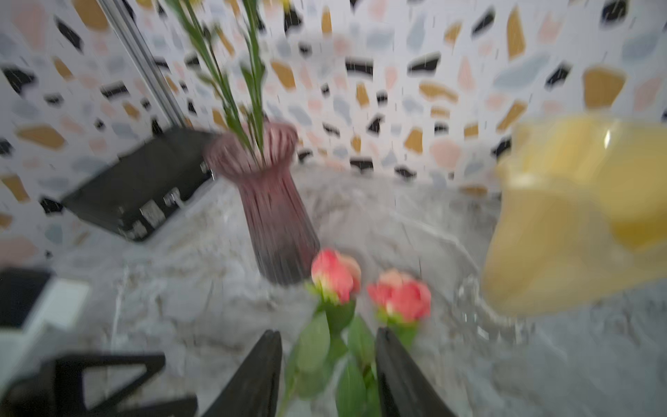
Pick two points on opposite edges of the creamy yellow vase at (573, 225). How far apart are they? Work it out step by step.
Physical size ≈ 15.3 cm
Opposite edges: (573, 115), (573, 306)
Size in pixels = 306 - 115 = 191 px
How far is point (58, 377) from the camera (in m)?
0.193
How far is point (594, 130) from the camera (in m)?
0.197
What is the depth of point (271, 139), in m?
0.278
